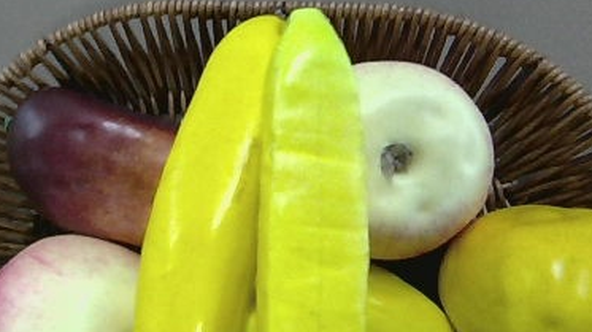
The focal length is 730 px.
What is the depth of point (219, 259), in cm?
24.8
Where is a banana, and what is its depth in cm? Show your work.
Position in the image: (313, 218)
Edge pixels: (257, 251), (366, 258)
Span in the image = √((366 - 257)² + (258 - 251)²) = 109 px
Real span ≈ 3.4 cm
Distance = focal length × real span / span in the image = 730 × 3.4 / 109 = 22.8 cm
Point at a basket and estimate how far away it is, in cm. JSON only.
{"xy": [564, 154], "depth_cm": 30.3}
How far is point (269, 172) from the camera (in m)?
0.239
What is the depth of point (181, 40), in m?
0.336
